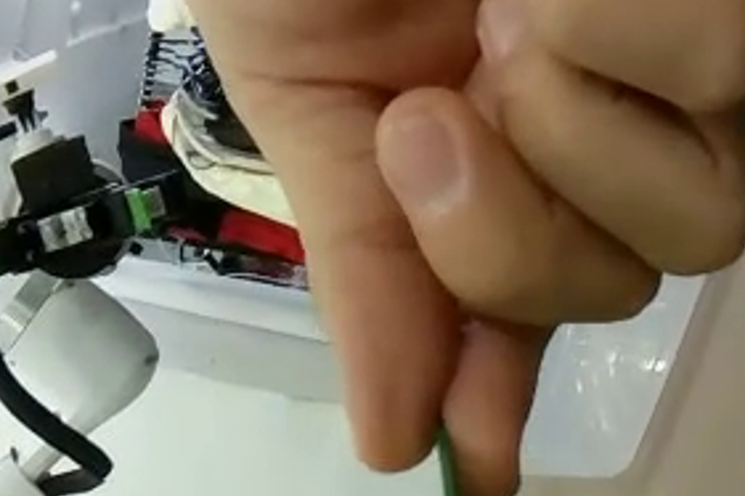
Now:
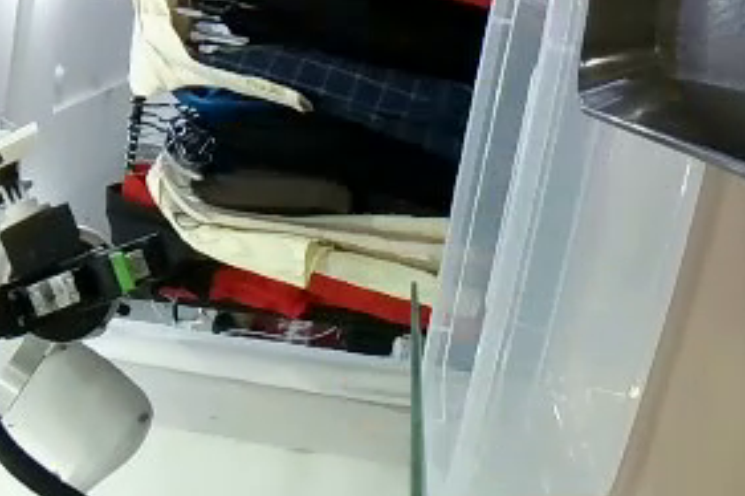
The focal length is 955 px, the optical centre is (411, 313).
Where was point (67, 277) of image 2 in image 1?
[79, 212]
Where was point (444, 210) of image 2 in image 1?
hidden
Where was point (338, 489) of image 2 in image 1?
[338, 439]
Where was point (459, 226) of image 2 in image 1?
hidden
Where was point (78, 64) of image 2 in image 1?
out of view
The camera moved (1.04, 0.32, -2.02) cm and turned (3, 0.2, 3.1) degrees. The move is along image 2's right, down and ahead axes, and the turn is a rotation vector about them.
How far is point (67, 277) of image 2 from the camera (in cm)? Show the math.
Match in image 1: (79, 212)
Lens distortion: too large to triangulate
Depth by eye ≈ 57.6 cm
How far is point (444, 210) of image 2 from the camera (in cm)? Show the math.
Match in image 1: hidden, so can't triangulate
Depth by eye ≈ 181.2 cm
